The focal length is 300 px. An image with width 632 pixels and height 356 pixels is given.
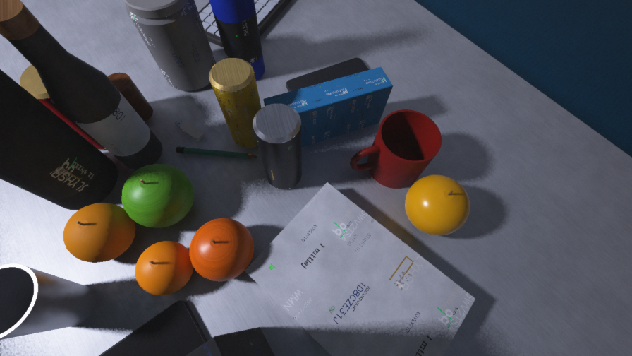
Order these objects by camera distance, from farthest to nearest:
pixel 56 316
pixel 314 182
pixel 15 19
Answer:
pixel 314 182, pixel 56 316, pixel 15 19

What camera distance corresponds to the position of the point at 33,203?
1.352ft

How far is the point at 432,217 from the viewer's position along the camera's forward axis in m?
0.360

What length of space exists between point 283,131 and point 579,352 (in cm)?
43.9

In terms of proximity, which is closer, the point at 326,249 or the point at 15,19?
the point at 15,19

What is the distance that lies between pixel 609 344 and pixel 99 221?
0.625 meters

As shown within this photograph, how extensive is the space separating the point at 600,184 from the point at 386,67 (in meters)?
0.383

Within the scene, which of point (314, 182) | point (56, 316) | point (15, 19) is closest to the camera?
point (15, 19)

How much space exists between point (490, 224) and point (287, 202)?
0.291 metres

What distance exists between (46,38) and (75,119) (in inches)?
3.58

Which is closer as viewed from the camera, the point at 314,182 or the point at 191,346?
the point at 191,346

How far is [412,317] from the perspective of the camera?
1.110ft

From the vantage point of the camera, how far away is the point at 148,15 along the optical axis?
1.236 feet

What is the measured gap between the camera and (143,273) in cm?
32.7

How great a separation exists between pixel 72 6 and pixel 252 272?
647 millimetres

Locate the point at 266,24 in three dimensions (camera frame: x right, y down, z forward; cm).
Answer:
(-9.3, -29.2, 56.6)

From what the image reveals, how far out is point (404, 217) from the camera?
0.423m

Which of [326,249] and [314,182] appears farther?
[314,182]

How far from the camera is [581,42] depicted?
1.488 m

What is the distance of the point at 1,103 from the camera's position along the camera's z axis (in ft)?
0.875

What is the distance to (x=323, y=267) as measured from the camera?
35.8cm

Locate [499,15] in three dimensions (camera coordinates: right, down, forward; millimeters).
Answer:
(961, -850, 1554)

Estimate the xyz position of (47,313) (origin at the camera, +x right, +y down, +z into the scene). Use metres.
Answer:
(-0.260, 0.131, 0.288)
